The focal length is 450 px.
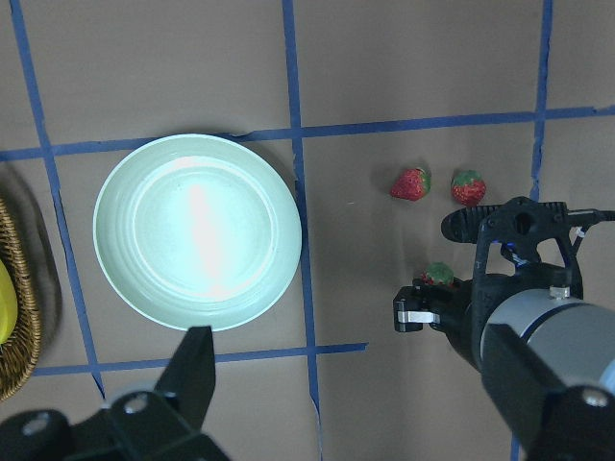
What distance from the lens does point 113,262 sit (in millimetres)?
440

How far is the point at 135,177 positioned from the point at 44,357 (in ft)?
0.769

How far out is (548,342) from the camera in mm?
225

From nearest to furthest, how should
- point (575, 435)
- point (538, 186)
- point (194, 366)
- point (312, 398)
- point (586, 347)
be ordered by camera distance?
point (575, 435) → point (194, 366) → point (586, 347) → point (538, 186) → point (312, 398)

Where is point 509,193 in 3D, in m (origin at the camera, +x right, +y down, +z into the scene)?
(0.198, -0.036, 0.458)

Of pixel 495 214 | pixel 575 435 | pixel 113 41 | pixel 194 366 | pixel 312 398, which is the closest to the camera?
pixel 575 435

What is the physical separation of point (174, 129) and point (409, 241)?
0.258 m

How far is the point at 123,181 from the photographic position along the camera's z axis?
1.375 feet

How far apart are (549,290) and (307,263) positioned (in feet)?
0.810

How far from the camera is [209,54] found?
40.8 cm

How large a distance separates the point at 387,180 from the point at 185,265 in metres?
0.220

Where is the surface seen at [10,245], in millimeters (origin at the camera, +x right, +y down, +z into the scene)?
(-287, 15, 421)

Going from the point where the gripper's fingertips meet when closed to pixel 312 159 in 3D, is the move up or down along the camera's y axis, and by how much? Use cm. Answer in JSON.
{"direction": "up", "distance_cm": 10.6}

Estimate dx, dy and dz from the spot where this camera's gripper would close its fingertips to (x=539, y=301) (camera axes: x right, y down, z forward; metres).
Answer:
(0.119, 0.003, 0.102)

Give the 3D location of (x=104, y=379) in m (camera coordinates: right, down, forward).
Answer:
(-0.233, 0.166, 0.495)

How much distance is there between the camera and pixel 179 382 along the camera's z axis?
0.110 m

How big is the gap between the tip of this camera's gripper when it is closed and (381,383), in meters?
0.384

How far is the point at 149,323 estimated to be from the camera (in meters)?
0.479

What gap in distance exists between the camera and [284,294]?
1.563 feet

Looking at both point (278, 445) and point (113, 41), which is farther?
point (278, 445)

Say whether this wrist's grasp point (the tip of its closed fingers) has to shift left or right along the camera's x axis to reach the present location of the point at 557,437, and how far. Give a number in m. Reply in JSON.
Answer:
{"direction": "right", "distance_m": 0.033}

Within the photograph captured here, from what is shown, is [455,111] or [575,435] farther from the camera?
[455,111]

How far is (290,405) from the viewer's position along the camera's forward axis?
51.5cm

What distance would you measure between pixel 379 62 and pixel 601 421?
378mm

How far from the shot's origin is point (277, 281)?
17.86 inches

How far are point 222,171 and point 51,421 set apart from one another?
349 mm
